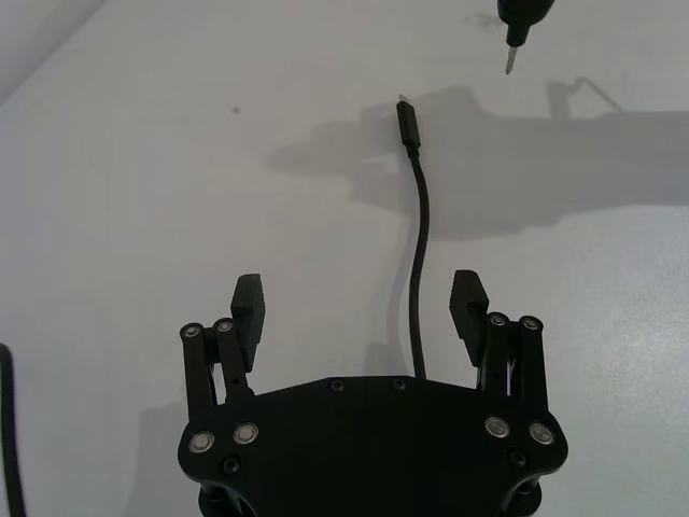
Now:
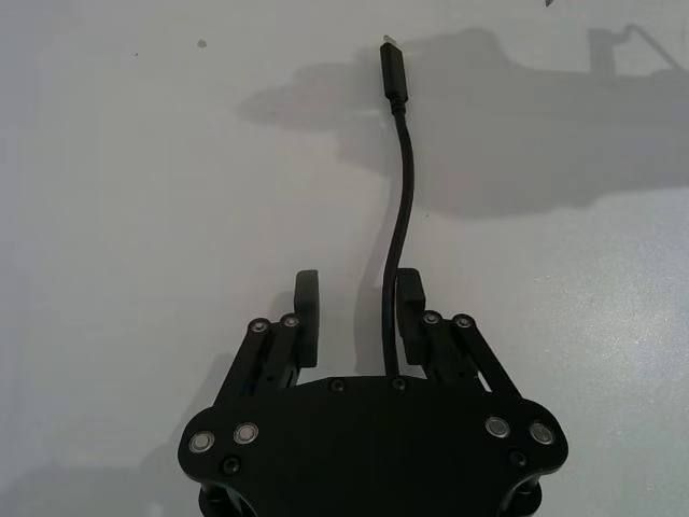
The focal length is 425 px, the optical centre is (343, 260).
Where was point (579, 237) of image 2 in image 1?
[551, 249]
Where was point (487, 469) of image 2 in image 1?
on the gripper
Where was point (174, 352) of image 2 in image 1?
hidden
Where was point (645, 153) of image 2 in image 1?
[599, 179]
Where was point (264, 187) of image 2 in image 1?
[298, 225]
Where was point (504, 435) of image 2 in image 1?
on the gripper
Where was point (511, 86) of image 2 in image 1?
[489, 132]
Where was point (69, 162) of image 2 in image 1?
[139, 213]
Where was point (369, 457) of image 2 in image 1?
on the gripper
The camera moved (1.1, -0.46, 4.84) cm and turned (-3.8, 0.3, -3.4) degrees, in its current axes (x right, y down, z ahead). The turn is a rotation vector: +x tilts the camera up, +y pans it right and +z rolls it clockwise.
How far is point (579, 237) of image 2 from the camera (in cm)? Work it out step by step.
Match in image 1: (551, 249)
Lens distortion: small
With the camera's turn undone = (551, 249) rotated by (3.8, -0.3, 3.4) degrees = (550, 233)
Disparity in x = 550 - 579 = -29 px
Pixels from centre = 550 - 343 = 207 px
Depth = (focal length * move right - pixels from centre * move ahead) / disparity = (425 * 1.1 - 207 * 4.84) / (-29) = (467.5 - 1001.88) / (-29) = -534.38 / (-29) = 18.4 cm
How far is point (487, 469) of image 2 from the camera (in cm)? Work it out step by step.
Match in image 1: it moves with the camera, so can't triangulate
Depth by eye: about 9.2 cm
